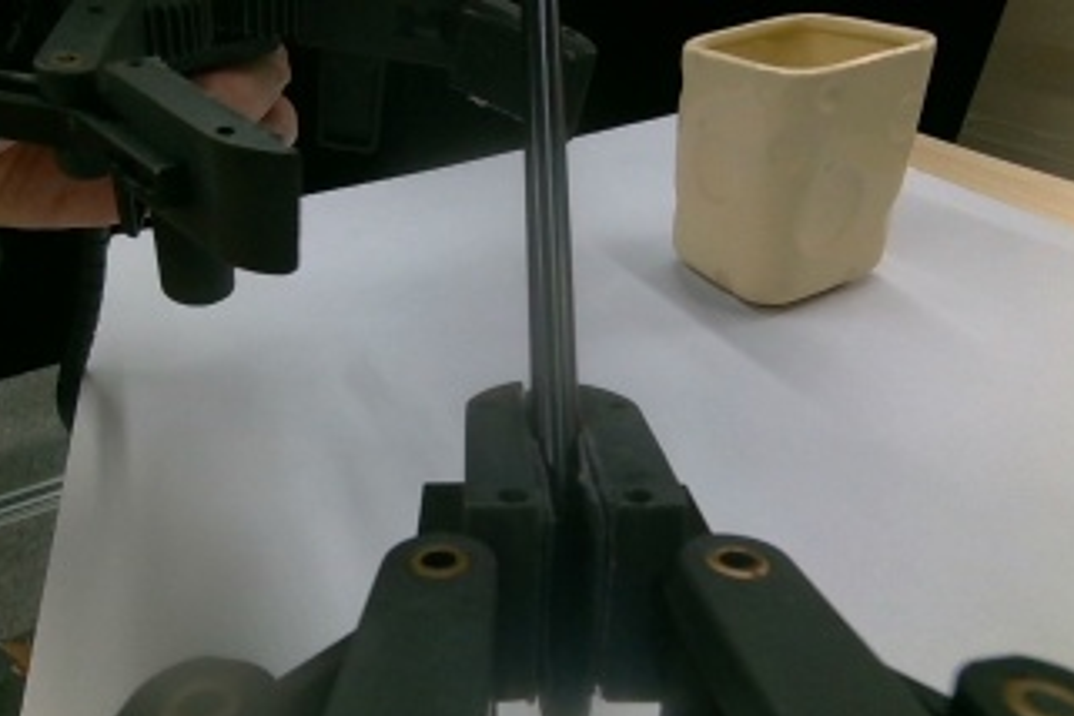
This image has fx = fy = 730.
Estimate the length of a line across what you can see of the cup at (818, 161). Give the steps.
Real span ≈ 9.7 cm
Opposite edges: (678, 148), (904, 169)
Span in pixels = sqrt((904 - 678)^2 + (169 - 148)^2) = 227 px
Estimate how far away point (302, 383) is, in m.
0.34
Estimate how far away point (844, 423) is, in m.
0.28
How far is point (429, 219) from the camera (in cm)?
47.2
